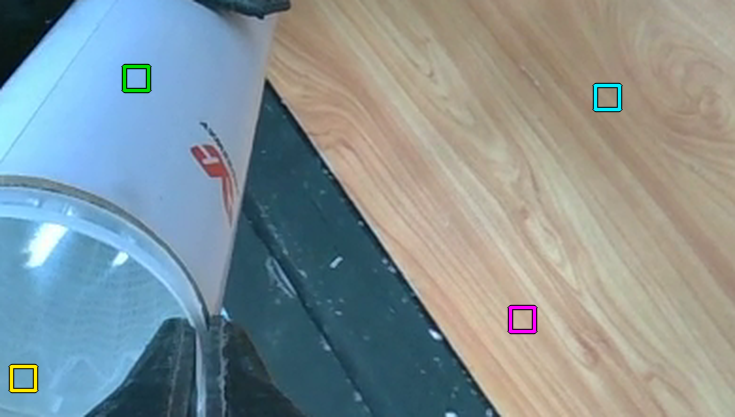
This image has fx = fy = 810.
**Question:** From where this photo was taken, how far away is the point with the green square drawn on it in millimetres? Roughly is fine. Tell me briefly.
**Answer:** Somewhere near 166 mm.

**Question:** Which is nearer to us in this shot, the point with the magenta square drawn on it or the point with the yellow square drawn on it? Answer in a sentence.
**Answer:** The point with the yellow square drawn on it is the nearer one.

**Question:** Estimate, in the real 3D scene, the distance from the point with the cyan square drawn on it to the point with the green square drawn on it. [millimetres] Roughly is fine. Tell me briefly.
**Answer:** Best guess: 279 mm.

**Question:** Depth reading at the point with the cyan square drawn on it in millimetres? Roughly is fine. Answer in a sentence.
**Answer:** I'd estimate 397 mm.

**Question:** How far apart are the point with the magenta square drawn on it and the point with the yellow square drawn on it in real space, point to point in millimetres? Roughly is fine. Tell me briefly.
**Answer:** About 310 mm apart.

